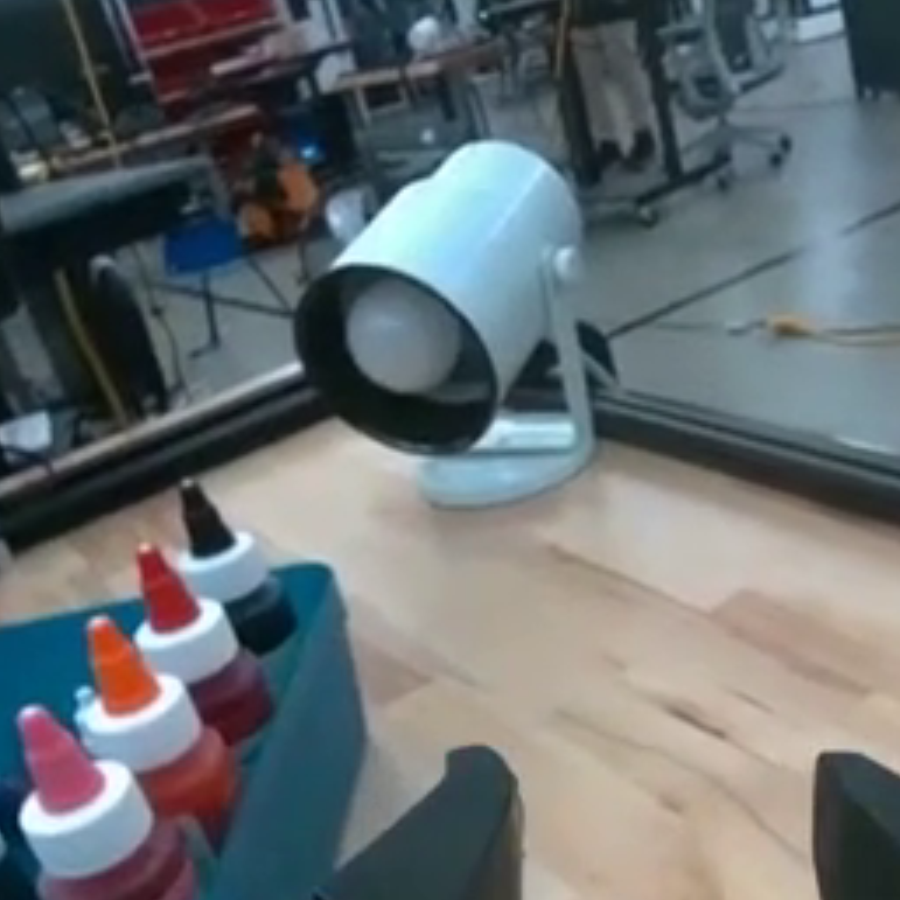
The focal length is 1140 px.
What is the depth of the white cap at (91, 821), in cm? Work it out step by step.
Actual span ≈ 2.6 cm
Edge pixels: (34, 850), (140, 797)
Span in the image = √((140 - 34)² + (850 - 797)²) = 119 px
Depth = focal length · actual span / span in the image = 1140 · 2.6 / 119 = 24.9 cm
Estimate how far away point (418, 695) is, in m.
0.468
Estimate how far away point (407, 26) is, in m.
3.970
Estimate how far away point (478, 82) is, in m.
4.108
